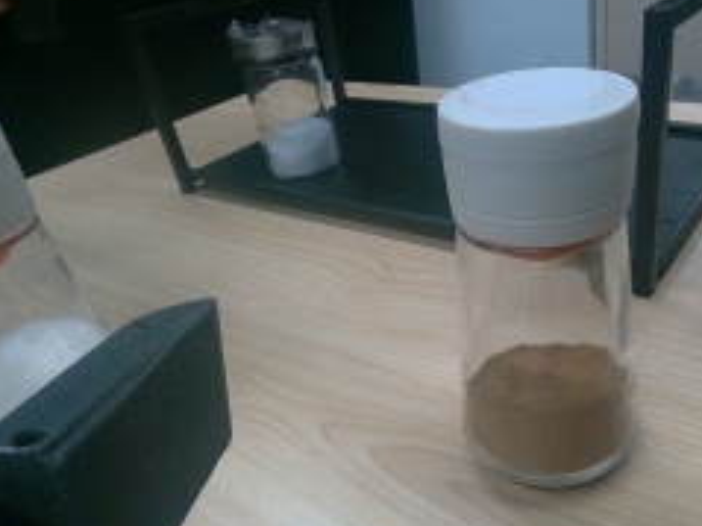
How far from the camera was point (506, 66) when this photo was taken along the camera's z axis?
1.844 metres

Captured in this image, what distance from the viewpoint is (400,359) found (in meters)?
0.329

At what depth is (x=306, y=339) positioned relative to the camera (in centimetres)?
36.4

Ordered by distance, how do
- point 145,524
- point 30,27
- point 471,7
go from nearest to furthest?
point 145,524 → point 30,27 → point 471,7

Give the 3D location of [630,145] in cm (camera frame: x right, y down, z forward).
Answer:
(8.1, -3.4, 17.6)

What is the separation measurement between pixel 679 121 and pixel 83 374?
529 mm

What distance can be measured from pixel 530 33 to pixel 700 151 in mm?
1430

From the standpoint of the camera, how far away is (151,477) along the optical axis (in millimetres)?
78

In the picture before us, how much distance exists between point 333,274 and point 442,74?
1.714 metres

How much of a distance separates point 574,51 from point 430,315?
1.578m

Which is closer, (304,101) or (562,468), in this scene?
(562,468)

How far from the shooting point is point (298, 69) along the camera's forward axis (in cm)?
49.7

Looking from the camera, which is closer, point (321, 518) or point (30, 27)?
point (321, 518)

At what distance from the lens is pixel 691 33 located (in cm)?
148.5

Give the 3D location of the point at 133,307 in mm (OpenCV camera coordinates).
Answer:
(-137, 29, 437)

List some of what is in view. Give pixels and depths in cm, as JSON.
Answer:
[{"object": "brown jar", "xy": [544, 274], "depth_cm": 19.2}]

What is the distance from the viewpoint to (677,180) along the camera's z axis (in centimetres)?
42.0

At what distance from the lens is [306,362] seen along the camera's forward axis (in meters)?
0.345
